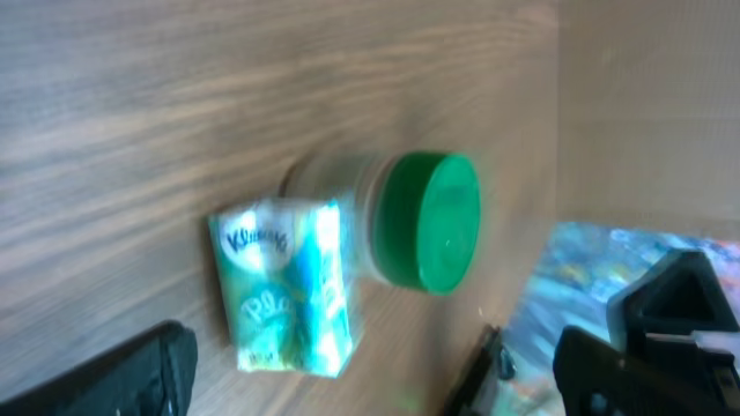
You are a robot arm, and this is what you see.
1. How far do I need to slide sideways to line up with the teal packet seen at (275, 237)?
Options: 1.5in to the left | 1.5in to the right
1.5in to the left
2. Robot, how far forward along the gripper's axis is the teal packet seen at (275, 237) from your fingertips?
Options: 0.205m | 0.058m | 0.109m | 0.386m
0.058m
